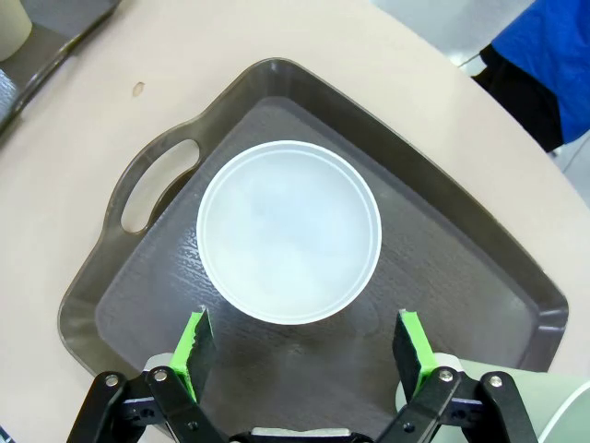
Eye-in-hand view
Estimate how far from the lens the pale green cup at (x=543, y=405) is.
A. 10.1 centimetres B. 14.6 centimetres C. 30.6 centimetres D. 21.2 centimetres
A

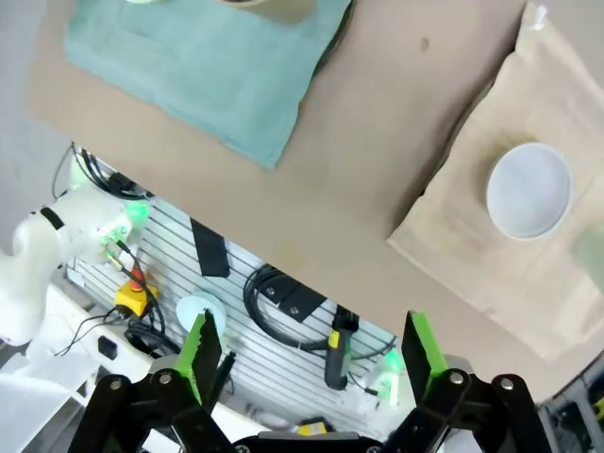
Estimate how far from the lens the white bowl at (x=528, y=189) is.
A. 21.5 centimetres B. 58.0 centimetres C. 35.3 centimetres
C

